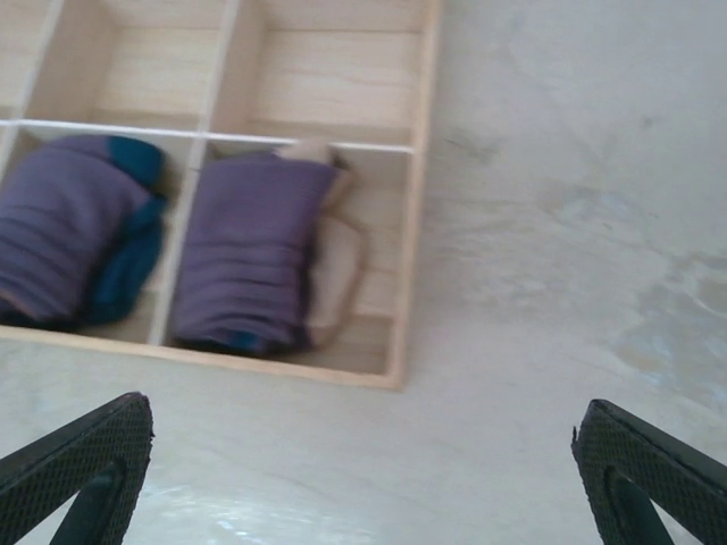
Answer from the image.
Are the camera and the spot at pixel (260,426) separated by more than 7 inches? Return a boolean.

true

how far away is the spot at pixel (641,145) from the camera in this shot
Answer in inches. Just the number.

10.0

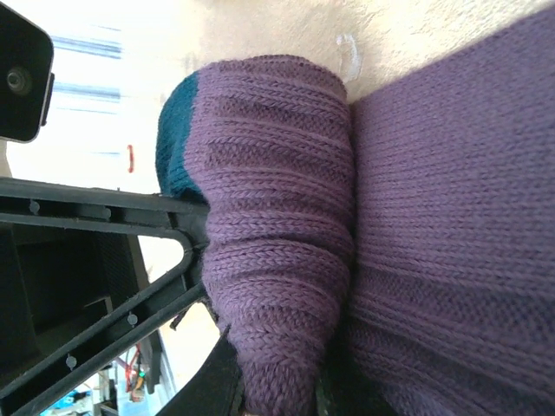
Are the camera and the spot at pixel (297,129) separated by more than 6 inches? Return a boolean.

false

how far away is the spot at pixel (496,194) from the camera in this shot
Answer in inches. Just the number.

2.4

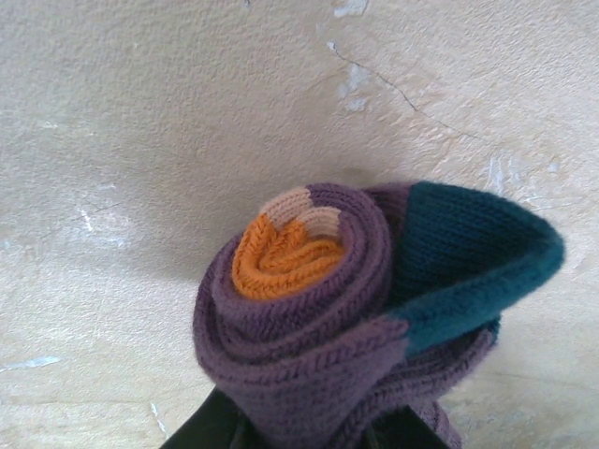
Are the camera and the spot at pixel (289,353) separated by more than 1.4 inches? Return a boolean.

true

how far away is the spot at pixel (407,404) from the camera in this shot
Answer in inches. Just the number.

2.4

